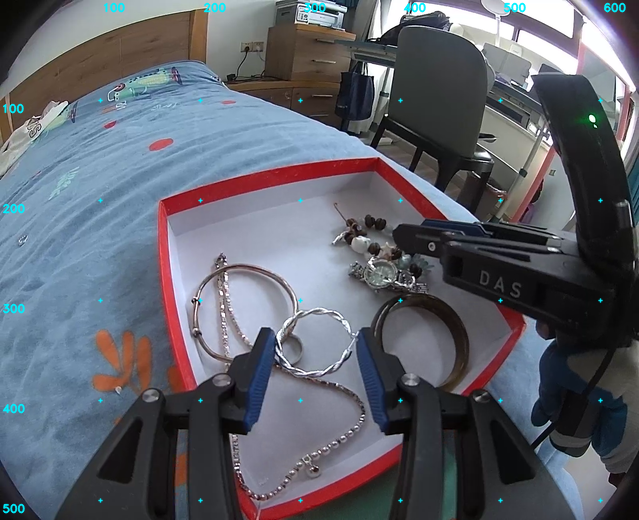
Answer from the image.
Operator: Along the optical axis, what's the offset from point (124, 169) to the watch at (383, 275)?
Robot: -76 millimetres
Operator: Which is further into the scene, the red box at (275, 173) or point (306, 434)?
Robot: The red box at (275, 173)
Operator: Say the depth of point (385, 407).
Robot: 67 millimetres
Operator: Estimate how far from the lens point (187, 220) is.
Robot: 173 millimetres
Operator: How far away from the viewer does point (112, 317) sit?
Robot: 123 millimetres
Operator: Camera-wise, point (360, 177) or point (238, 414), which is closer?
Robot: Point (238, 414)
